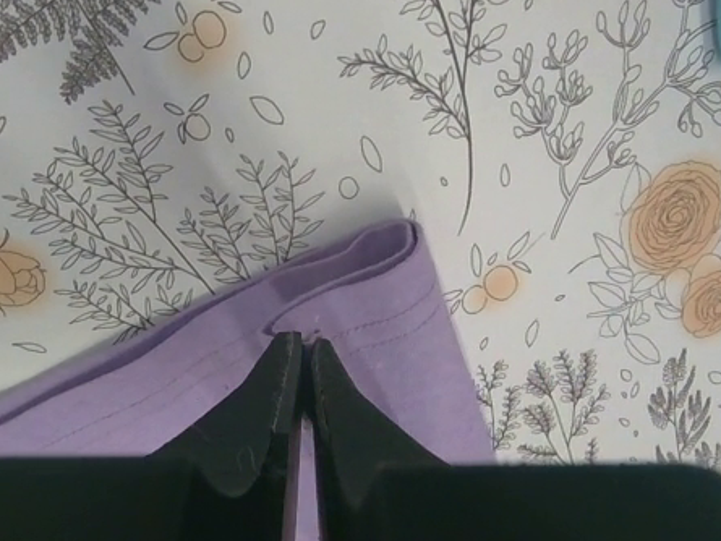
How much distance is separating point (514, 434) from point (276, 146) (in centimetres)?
13.7

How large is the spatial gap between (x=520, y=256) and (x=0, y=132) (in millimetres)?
154

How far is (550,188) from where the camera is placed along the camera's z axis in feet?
0.660

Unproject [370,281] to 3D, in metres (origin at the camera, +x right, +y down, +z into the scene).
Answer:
(0.003, 0.003, 0.189)

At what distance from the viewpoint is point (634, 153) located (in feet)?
0.674

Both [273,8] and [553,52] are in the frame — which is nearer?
[273,8]

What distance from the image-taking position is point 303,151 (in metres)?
0.174

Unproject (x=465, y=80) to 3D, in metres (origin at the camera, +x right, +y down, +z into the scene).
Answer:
(0.029, -0.053, 0.180)

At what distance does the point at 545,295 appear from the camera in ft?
0.706

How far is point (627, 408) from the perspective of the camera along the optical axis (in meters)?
0.246

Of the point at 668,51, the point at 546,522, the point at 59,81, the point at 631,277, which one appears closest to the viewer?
the point at 546,522

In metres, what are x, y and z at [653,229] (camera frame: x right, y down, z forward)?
(0.097, -0.014, 0.219)

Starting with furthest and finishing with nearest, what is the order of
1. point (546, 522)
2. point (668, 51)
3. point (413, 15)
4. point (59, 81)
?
point (668, 51), point (413, 15), point (59, 81), point (546, 522)

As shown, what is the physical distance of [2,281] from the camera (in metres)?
0.162

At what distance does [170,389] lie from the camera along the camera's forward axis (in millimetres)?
187

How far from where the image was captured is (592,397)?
9.39 inches

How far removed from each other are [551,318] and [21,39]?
17.8 cm

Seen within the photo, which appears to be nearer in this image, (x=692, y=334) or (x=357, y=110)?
(x=357, y=110)

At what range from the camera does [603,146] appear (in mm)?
201

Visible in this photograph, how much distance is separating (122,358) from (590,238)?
15.1cm

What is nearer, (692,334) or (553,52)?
(553,52)

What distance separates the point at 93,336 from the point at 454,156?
116 mm

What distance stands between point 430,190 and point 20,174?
112 mm
